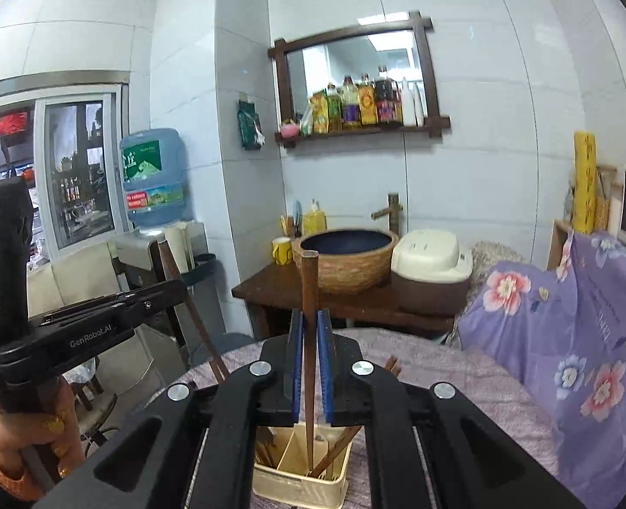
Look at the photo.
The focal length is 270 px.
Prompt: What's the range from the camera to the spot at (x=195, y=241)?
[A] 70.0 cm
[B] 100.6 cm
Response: [B] 100.6 cm

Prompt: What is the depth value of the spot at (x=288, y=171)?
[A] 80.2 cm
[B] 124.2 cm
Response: [B] 124.2 cm

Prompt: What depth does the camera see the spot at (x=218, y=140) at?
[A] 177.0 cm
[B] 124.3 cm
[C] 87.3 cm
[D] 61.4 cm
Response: [C] 87.3 cm

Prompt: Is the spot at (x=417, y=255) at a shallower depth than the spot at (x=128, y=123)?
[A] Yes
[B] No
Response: [A] Yes

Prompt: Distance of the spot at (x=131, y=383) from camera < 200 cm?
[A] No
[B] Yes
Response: [B] Yes

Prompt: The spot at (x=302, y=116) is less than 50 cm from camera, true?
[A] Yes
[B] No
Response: [B] No

